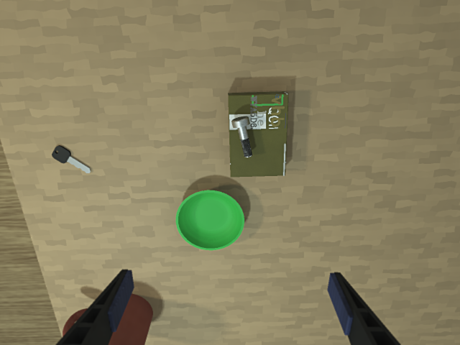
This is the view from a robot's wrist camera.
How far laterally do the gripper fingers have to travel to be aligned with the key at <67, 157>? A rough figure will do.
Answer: Left: 20cm
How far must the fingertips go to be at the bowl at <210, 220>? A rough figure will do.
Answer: 28cm
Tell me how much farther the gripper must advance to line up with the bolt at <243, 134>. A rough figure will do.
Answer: 22cm
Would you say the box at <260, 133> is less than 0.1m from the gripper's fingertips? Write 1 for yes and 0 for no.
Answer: 0
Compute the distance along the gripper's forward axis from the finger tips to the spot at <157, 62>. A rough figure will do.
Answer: 25cm
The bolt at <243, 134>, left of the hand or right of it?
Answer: Right
